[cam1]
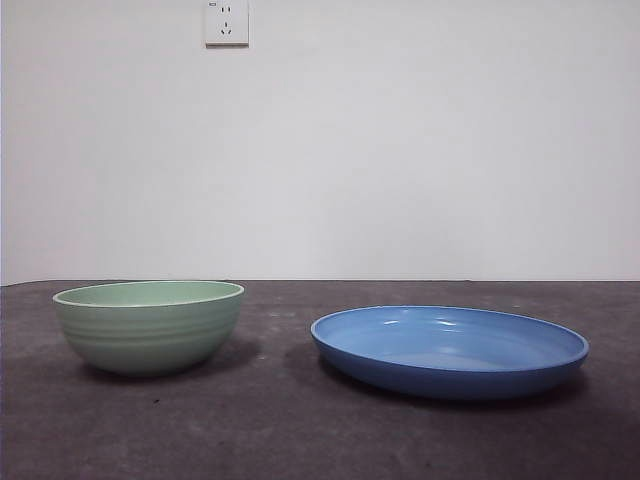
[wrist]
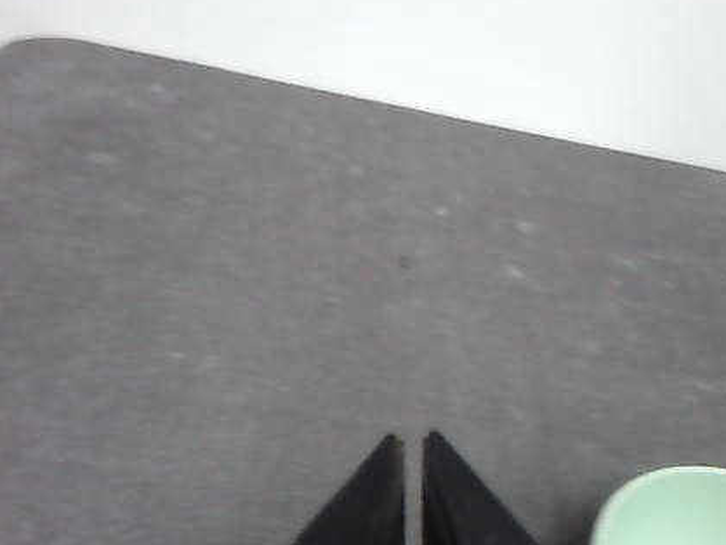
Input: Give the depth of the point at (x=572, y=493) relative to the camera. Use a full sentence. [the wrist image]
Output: The estimated depth of the point at (x=572, y=493) from the camera is 37 cm.
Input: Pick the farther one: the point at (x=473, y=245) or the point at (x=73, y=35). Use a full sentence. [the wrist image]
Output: Between the point at (x=473, y=245) and the point at (x=73, y=35), the object deeper in the scene is the point at (x=73, y=35).
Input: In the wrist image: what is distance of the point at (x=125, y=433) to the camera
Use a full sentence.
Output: The distance from the camera to the point at (x=125, y=433) comes out to 35 cm.
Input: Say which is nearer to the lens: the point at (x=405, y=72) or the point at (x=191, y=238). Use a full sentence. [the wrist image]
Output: Of the point at (x=405, y=72) and the point at (x=191, y=238), the one in front from the camera's view is the point at (x=191, y=238).
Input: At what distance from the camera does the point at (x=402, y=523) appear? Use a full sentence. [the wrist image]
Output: Seen from the camera, the point at (x=402, y=523) lies at a depth of 11 cm.
